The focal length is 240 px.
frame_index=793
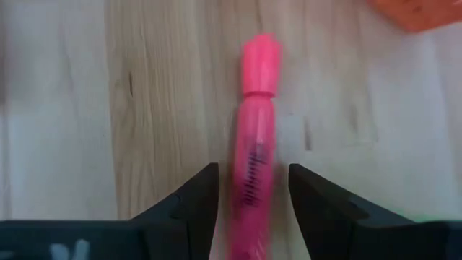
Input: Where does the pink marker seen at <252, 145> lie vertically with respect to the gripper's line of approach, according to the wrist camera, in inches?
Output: 0.6 in up
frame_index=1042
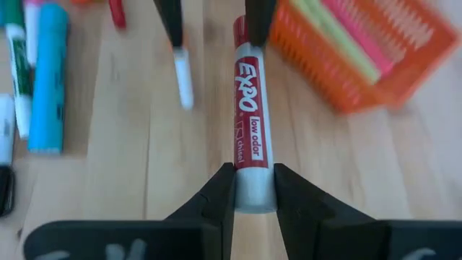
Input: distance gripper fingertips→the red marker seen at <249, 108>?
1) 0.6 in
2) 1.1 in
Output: 2)
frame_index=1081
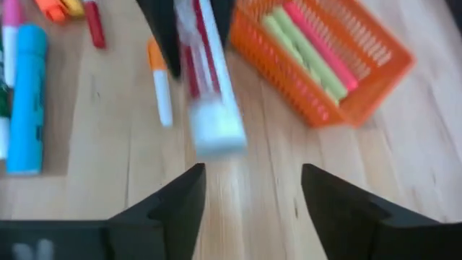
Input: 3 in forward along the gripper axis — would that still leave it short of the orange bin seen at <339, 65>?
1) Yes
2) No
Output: 1)
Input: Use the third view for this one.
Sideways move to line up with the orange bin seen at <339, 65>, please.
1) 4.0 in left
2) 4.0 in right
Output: 2)
